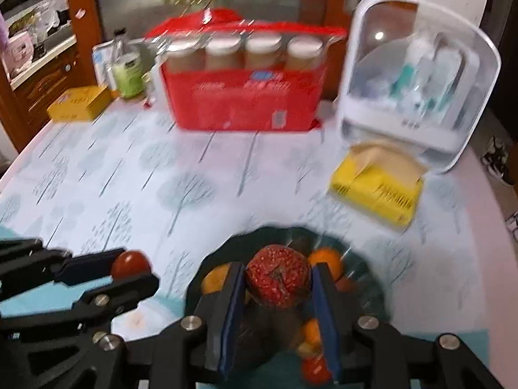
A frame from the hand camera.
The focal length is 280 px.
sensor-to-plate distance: 31 cm
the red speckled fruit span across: 3 cm
